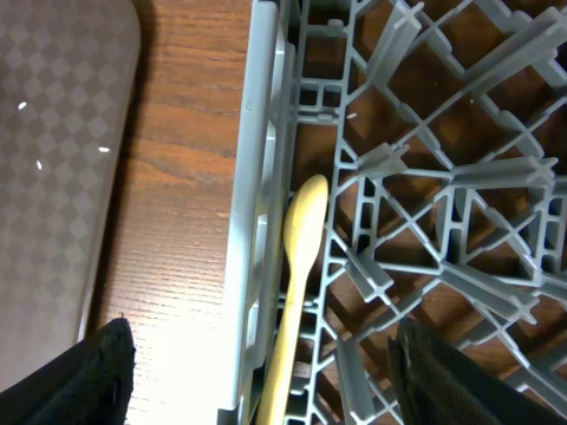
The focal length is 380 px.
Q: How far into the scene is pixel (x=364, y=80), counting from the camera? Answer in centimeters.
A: 23 cm.
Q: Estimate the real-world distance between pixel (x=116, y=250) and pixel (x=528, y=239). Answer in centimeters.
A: 25 cm.
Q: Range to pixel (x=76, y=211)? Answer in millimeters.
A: 250 mm.
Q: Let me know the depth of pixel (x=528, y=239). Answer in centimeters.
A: 22 cm.
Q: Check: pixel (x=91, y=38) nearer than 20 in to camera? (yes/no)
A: Yes.
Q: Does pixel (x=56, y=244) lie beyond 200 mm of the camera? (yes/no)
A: Yes.
